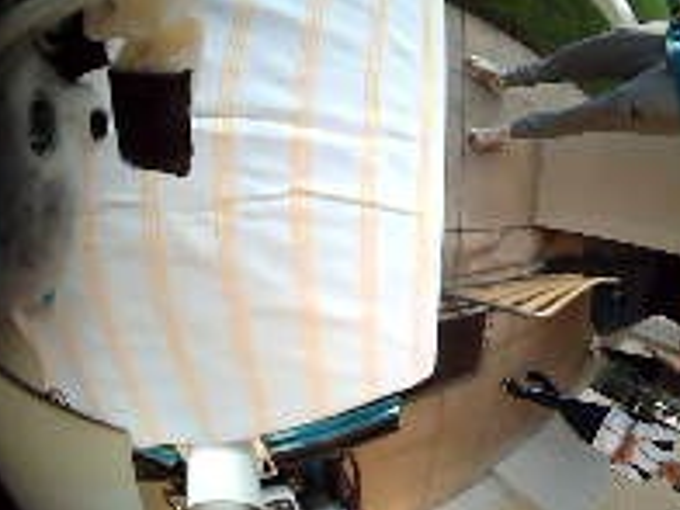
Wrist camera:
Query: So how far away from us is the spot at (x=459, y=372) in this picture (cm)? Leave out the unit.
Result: 77.4
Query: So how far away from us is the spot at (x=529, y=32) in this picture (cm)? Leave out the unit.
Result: 101.9
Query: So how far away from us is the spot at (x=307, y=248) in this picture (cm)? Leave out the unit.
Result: 24.2
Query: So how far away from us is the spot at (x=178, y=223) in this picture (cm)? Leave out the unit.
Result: 20.4
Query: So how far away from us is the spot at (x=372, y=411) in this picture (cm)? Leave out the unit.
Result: 39.8
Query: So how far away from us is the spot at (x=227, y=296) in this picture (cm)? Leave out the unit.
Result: 22.9
